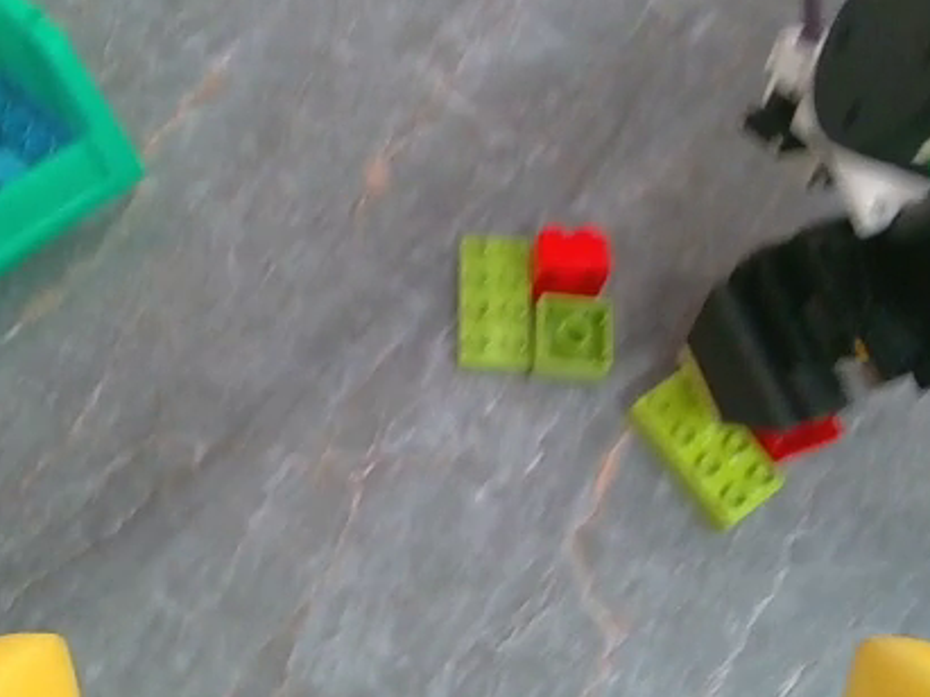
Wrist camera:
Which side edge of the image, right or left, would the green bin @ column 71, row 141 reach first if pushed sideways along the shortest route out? Left.
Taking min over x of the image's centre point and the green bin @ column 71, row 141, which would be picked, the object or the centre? The object.
